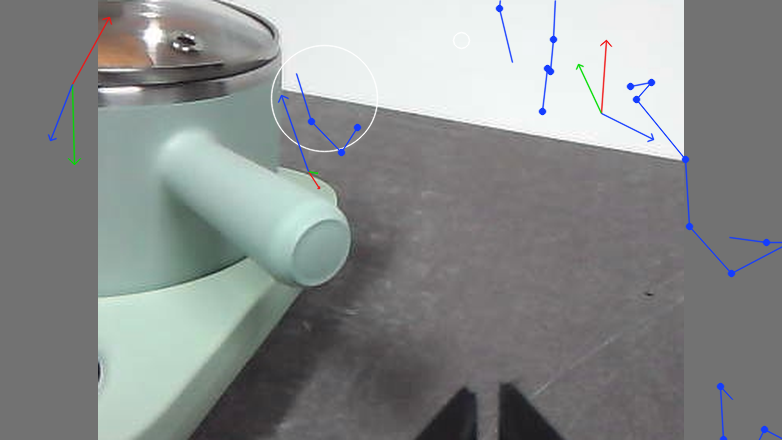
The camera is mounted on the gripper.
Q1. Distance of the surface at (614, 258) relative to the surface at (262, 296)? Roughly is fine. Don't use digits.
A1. twenty-seven centimetres

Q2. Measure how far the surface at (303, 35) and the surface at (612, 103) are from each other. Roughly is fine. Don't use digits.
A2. thirty-two centimetres

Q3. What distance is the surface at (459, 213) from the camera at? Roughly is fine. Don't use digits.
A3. fifty-two centimetres

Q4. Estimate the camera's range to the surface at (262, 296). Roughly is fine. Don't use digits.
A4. thirty-one centimetres

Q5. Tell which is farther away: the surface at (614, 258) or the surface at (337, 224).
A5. the surface at (614, 258)

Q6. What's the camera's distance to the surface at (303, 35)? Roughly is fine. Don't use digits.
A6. seventy-three centimetres

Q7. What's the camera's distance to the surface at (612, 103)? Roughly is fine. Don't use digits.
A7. sixty-eight centimetres

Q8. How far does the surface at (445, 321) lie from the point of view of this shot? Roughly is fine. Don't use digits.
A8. forty centimetres

